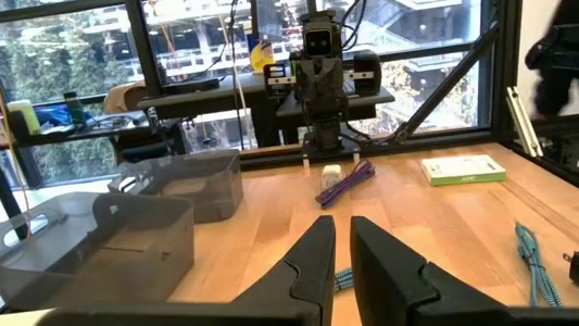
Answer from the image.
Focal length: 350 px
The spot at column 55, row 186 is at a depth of 364.2 cm.
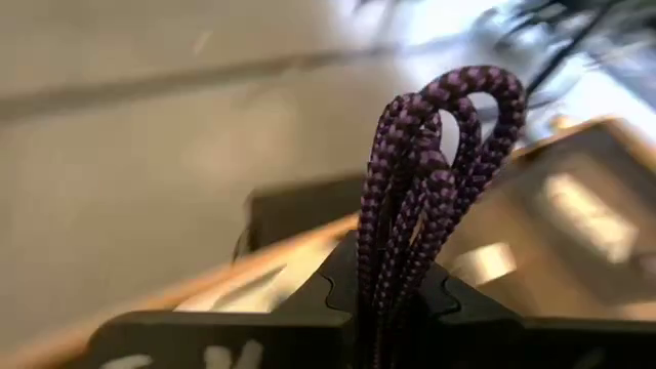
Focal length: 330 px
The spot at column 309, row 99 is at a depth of 165.8 cm.
